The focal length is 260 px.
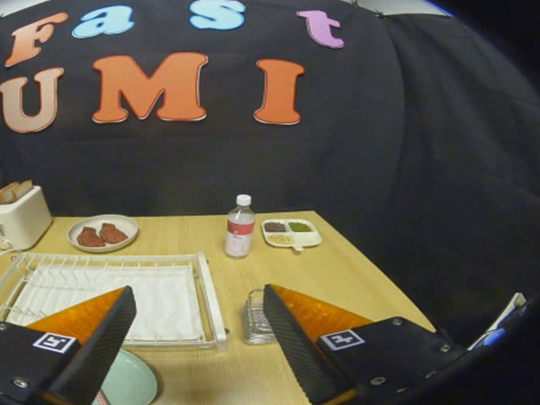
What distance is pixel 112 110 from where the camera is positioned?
61.2 cm

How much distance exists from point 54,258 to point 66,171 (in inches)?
17.33

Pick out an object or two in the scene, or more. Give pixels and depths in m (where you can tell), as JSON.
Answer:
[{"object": "clear bottle", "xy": [241, 228]}, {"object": "white toaster", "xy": [18, 219], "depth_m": 0.379}, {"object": "wooden table", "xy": [224, 382], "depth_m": 0.292}, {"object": "white dish rack", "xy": [111, 282], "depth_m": 0.419}, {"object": "small clear basket", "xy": [255, 318]}, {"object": "pale green plate", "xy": [132, 383], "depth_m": 0.223}]

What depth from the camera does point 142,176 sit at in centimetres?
74.2

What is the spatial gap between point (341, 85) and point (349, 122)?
15.3cm

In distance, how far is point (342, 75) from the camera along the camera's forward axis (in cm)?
76.6

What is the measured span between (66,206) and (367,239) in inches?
50.20

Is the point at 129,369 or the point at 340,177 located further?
the point at 340,177

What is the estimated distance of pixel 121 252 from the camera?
1.718ft

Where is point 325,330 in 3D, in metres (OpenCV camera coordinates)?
(0.029, 0.063, 0.099)

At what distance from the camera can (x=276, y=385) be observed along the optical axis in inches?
11.87

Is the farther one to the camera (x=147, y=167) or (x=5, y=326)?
(x=147, y=167)

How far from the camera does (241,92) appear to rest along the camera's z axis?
70.7 centimetres

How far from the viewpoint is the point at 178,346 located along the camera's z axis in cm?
32.9

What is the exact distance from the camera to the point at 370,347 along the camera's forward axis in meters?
0.08

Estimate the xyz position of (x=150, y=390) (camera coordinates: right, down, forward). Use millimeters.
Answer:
(-129, 291, 221)

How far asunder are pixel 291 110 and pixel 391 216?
641mm

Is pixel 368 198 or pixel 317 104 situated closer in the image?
pixel 317 104
